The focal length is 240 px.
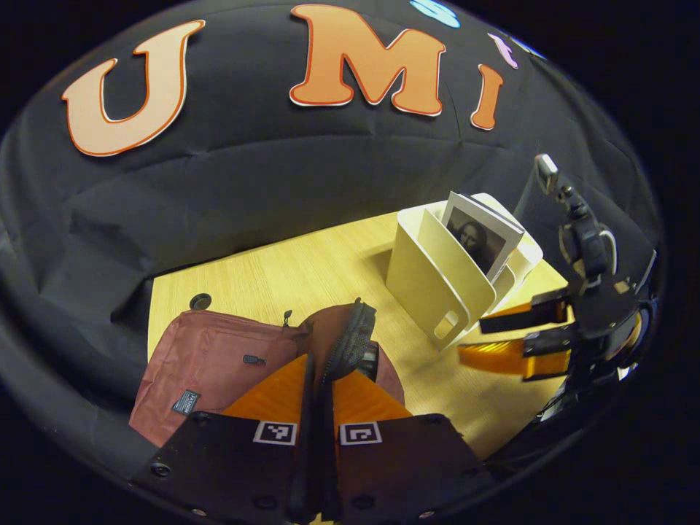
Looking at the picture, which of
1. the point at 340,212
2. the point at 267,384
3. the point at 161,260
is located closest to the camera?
the point at 267,384

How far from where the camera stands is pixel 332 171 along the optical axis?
511mm

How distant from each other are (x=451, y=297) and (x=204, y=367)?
410 mm

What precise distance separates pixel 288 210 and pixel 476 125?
0.67 m

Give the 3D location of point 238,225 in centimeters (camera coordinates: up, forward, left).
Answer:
(10.4, 50.9, 26.5)

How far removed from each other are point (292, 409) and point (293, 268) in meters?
0.51

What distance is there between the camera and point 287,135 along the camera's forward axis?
15.01 inches

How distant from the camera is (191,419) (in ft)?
0.16

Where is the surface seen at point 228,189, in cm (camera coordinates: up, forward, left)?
(17.8, 41.6, 24.6)

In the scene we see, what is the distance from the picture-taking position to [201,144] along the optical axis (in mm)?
308

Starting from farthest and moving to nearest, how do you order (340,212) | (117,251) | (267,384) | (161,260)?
(340,212)
(161,260)
(117,251)
(267,384)

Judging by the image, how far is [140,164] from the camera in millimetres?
261

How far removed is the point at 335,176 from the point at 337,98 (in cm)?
22.2

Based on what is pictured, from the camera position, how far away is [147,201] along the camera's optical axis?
32.6 cm

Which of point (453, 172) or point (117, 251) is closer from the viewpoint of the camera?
point (117, 251)

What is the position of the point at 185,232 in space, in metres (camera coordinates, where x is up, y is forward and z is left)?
(0.084, 0.438, 0.376)

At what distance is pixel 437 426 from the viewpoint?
0.06 meters

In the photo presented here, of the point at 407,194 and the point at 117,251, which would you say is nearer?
the point at 117,251

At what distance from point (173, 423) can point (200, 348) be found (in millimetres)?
153

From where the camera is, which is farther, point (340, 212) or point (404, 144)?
point (340, 212)

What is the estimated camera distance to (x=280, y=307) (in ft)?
1.59

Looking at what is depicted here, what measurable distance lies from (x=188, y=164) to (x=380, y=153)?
0.44m

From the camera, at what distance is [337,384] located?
10.3 centimetres
